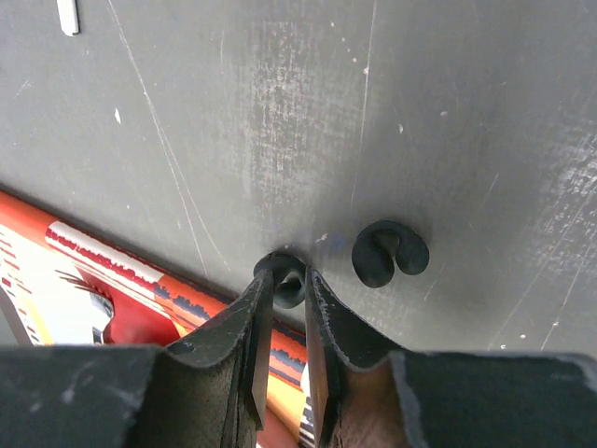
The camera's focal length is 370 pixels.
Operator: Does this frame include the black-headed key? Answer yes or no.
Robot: No
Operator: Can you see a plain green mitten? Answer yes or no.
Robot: No
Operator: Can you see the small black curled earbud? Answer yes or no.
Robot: Yes
